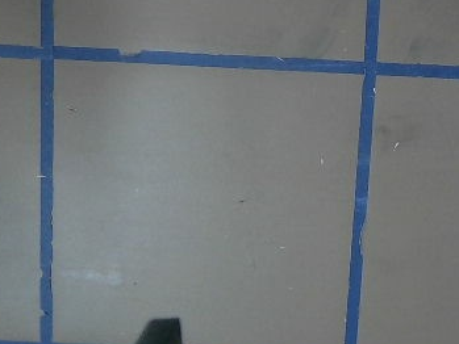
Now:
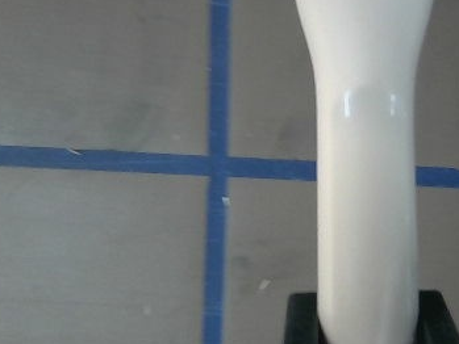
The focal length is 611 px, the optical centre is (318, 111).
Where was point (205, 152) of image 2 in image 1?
[362, 59]
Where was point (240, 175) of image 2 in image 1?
[383, 74]
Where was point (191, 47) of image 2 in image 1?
out of view
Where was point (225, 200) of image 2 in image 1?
[374, 90]
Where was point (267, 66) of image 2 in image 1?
[403, 4]
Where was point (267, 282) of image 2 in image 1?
[397, 143]
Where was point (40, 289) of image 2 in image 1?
[255, 147]
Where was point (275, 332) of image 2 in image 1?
[403, 176]
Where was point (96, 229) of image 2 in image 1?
[292, 108]
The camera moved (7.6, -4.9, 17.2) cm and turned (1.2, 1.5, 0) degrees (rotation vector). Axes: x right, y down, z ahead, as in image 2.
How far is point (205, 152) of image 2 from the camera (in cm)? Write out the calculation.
Same point in image 1: (362, 59)
Lens distortion: small
With the camera's turn undone = (362, 59) rotated by (-1.2, -1.5, 0) degrees = (346, 72)
Disparity in x = 346 - 205 = 141 px
Pixels from centre = 346 - 318 = 28 px
Depth = (focal length · move right - pixels from centre · move ahead) / disparity = (611 · 7.6 - 28 · 17.2) / 141 = (4643.6 - 481.6) / 141 = 4162 / 141 = 29.5 cm
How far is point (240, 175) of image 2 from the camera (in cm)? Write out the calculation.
Same point in image 1: (383, 74)
Lens distortion: small
With the camera's turn undone = (383, 74) rotated by (-1.2, -1.5, 0) degrees = (367, 87)
Disparity in x = 367 - 240 = 127 px
Pixels from centre = 367 - 318 = 49 px
Depth = (focal length · move right - pixels from centre · move ahead) / disparity = (611 · 7.6 - 49 · 17.2) / 127 = (4643.6 - 842.8) / 127 = 3800.8 / 127 = 29.9 cm
